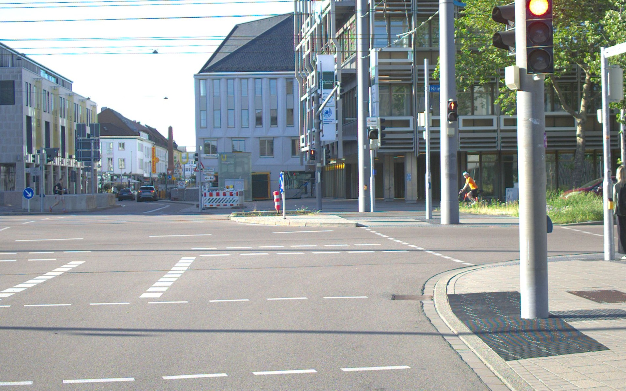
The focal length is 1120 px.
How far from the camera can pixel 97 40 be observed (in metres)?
33.7

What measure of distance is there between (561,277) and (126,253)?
9085mm

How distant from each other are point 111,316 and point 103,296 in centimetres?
196

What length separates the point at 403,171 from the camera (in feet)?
245

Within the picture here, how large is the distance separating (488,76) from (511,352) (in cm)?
5788

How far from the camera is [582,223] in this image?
2901 cm

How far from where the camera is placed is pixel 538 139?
6745 centimetres

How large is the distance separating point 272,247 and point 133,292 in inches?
335

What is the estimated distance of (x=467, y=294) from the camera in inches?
549

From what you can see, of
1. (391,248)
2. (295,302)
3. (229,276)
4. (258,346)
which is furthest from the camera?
(391,248)

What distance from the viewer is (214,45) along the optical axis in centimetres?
3708

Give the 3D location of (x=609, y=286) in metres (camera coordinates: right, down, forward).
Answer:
(3.88, 1.22, 14.51)

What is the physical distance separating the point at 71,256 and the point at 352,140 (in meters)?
47.4

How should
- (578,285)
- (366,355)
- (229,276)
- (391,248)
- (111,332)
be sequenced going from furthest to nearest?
(391,248) > (229,276) > (578,285) > (111,332) > (366,355)

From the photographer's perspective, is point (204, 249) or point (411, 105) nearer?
point (204, 249)

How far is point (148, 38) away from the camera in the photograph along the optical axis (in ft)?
112

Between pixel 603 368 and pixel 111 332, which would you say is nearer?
pixel 603 368

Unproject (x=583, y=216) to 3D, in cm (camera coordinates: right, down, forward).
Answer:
(736, 66, 3011)

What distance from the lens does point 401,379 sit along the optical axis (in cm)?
833

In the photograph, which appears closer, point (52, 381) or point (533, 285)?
point (52, 381)

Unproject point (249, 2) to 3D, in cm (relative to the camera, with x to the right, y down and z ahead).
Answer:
(-187, -577, 3427)

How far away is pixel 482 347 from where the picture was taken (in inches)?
387

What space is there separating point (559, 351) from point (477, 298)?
4.12 meters
